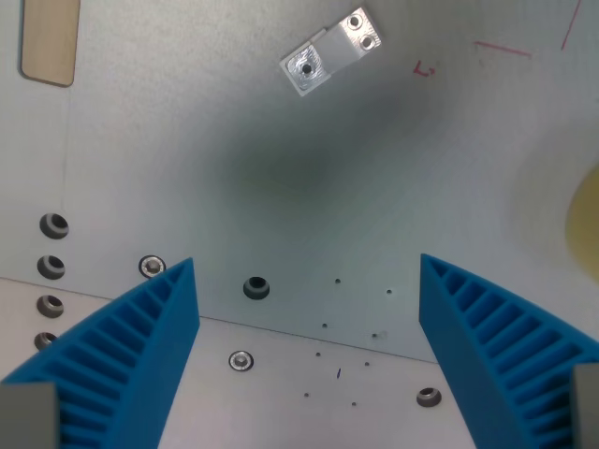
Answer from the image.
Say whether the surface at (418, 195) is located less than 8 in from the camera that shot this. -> no
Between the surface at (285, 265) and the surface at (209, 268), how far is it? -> 2.0 in
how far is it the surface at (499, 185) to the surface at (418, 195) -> I'd say 2.0 in.
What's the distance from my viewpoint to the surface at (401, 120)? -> About 13.3 in.
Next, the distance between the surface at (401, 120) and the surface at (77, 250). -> Just about 8.8 in.
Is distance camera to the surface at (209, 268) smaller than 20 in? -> yes
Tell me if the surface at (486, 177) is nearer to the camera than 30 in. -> yes
